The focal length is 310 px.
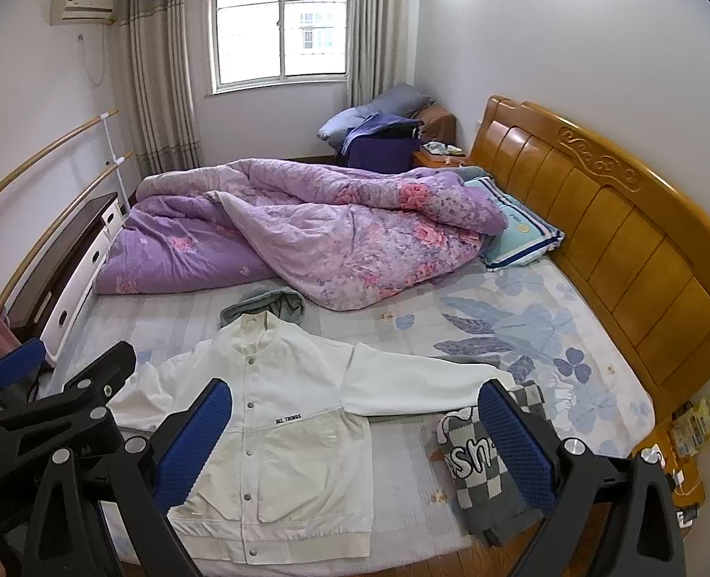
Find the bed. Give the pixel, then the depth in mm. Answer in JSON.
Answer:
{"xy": [403, 485], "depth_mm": 566}

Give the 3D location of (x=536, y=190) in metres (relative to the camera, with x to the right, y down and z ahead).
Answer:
(0.907, -0.494, 1.296)

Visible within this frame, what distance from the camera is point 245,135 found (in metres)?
2.984

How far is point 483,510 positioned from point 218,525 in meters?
0.560

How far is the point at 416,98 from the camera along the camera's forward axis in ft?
7.950

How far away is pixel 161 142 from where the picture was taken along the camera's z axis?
272.8 cm

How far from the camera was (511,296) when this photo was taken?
1023 mm

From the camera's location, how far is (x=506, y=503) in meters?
0.474

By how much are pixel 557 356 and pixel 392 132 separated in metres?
2.018

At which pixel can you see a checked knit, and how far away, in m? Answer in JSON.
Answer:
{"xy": [490, 485], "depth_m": 0.501}

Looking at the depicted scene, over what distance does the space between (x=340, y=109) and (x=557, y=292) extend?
2.936 metres

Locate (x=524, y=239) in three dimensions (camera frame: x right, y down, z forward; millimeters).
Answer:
(733, -216, 1187)

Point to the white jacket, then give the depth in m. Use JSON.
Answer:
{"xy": [273, 431], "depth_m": 0.629}

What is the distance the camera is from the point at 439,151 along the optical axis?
210.2 cm

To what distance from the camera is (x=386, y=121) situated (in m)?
2.203

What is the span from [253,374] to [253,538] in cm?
41.1

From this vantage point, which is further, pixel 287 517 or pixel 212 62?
pixel 212 62

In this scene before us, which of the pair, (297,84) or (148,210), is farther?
(297,84)

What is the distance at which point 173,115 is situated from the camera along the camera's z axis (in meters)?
2.559
